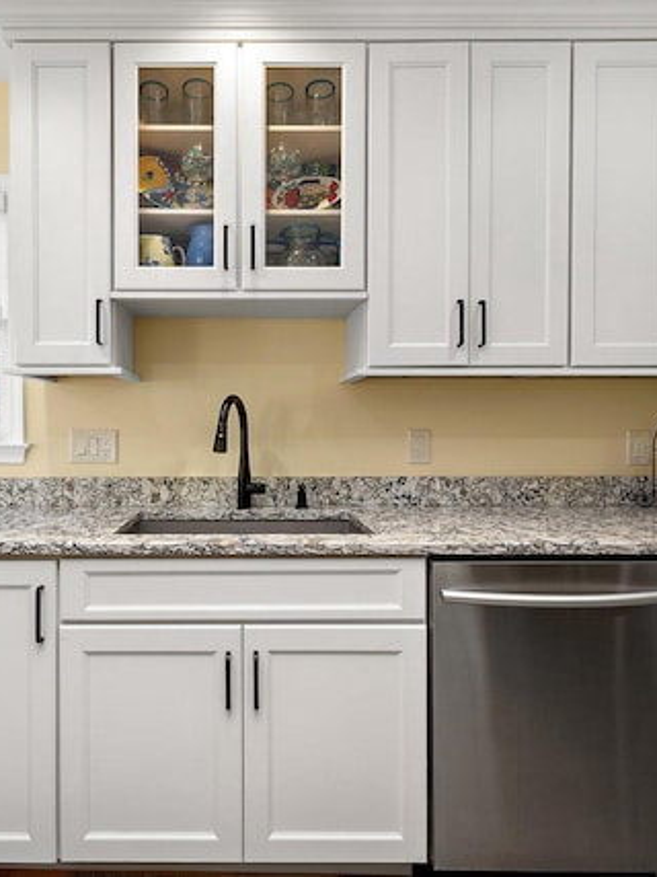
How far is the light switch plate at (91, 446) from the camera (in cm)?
237.3
